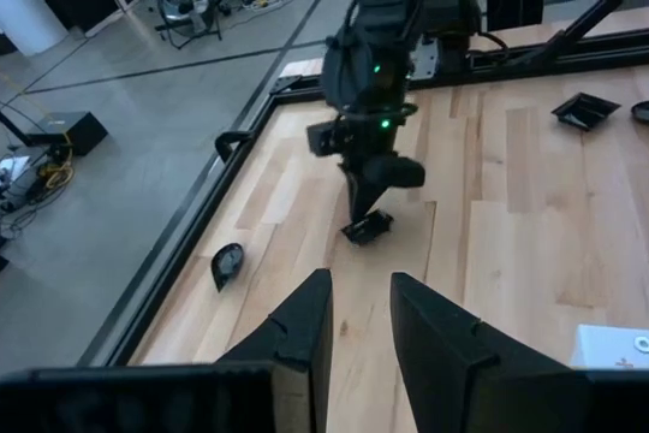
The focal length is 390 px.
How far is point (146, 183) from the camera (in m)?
2.47
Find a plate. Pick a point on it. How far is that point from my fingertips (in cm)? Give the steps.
Where the fingertips would meet: at (365, 288), depth ≈ 11.0 cm
Plate: at (365, 226), depth ≈ 50.8 cm
Ahead = object depth − fingertip depth = 50.8 − 11.0 = 39.8 cm
Right of the fingertips ≈ 3.8 cm
Down from the fingertips ≈ -1.0 cm
Straight-line distance = √(ahead² + right² + down²) = √(39.8² + 3.8² + (-1.0)²) = 40.0 cm
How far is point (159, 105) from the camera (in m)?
3.20
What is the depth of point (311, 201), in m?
0.60
